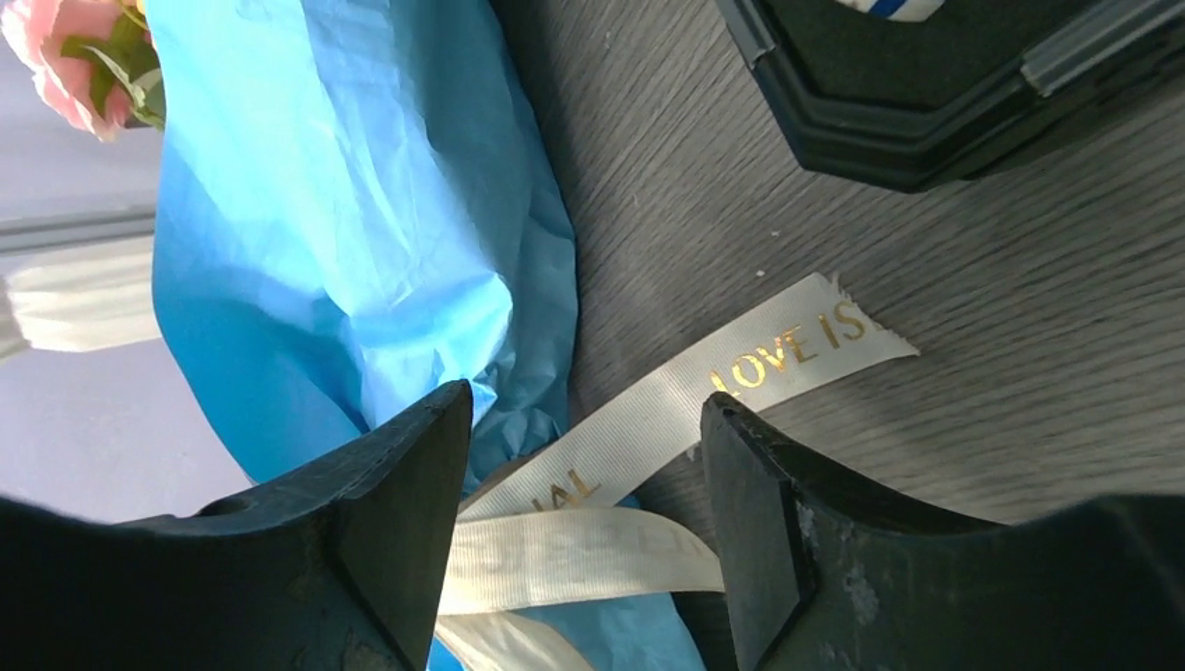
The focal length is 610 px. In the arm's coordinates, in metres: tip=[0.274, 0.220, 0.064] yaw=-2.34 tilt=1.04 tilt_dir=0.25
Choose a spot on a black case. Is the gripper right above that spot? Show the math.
Black case: pixel (1064, 90)
Spot straight below the gripper: (715, 360)
Error right in the picture ≈ 0.083 m
Error up in the picture ≈ 0.074 m
Picture right, in the arm's axes = (cos(yaw), sin(yaw)) = (cos(-2.34), sin(-2.34)) = (-0.696, -0.718)
Picture up, in the arm's axes = (-sin(yaw), cos(yaw)) = (0.718, -0.696)
Move = error right · picture right + error up · picture up = 0.083 · (-0.696, -0.718) + 0.074 · (0.718, -0.696) = (-0.005, -0.111) m
New position = tip + move = (0.274, 0.220) + (-0.005, -0.111) = (0.269, 0.109) m
Length of the move = √((-0.005)² + (-0.111)²) = 0.111 m
Lined up (within 0.02 m)? 0.111 ≥ 0.02, so no
